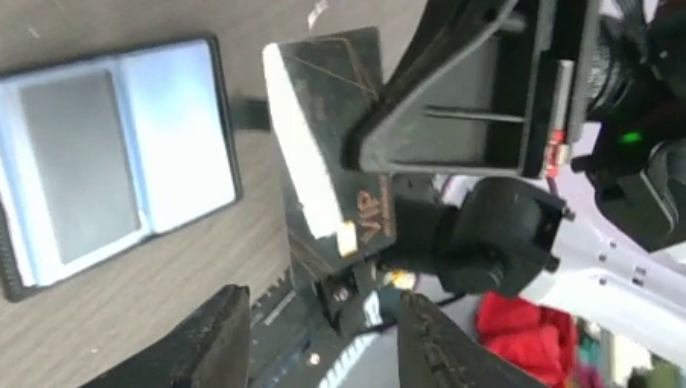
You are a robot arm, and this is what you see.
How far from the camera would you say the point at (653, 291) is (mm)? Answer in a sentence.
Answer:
Looking through the camera, the point at (653, 291) is about 470 millimeters away.
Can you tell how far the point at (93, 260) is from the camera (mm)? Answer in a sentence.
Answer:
Looking through the camera, the point at (93, 260) is about 325 millimeters away.
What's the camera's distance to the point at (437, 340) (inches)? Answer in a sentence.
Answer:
The point at (437, 340) lies at roughly 4.1 inches from the camera.
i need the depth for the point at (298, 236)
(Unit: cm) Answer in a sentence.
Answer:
The distance from the camera to the point at (298, 236) is 24.1 centimeters.
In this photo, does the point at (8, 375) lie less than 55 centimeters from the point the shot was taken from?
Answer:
yes
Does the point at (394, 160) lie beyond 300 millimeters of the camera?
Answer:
no
